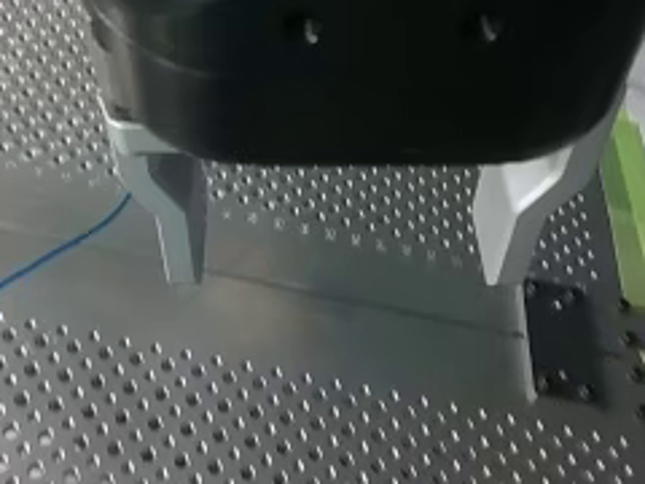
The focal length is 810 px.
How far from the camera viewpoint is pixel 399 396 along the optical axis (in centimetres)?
54.5

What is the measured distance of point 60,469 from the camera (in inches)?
18.10

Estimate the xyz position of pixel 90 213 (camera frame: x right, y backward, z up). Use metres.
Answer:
(-0.165, -0.572, 0.020)

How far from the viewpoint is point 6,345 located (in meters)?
0.496

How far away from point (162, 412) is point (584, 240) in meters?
0.373

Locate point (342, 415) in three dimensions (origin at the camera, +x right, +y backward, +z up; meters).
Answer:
(0.013, -0.525, -0.111)

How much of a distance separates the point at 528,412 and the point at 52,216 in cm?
35.3

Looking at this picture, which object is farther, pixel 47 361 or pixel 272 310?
pixel 272 310

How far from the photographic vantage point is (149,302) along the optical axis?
540mm

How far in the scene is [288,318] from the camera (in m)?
0.560

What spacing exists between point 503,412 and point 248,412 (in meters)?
0.174

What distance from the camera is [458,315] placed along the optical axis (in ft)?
1.961

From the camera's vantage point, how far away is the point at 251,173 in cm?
63.2

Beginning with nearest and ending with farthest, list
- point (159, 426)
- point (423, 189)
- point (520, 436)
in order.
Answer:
point (159, 426), point (520, 436), point (423, 189)

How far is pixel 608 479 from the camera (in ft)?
1.788

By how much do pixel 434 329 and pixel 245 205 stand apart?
0.543 feet

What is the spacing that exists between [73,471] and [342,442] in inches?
6.41

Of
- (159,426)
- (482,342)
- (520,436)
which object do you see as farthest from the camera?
(482,342)

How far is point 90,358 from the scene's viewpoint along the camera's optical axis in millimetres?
505

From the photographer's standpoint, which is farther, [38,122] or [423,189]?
[423,189]

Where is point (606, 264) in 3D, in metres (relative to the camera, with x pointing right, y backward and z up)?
(0.225, -0.665, -0.018)

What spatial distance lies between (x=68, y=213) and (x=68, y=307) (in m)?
0.078

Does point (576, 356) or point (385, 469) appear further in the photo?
point (576, 356)
